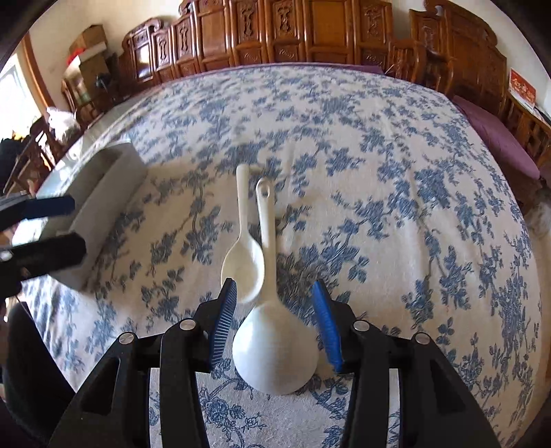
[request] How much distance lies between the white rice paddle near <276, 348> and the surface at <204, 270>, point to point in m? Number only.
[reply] 0.09
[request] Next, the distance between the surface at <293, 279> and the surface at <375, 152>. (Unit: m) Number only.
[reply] 0.18
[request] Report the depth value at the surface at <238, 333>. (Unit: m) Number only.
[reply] 0.12
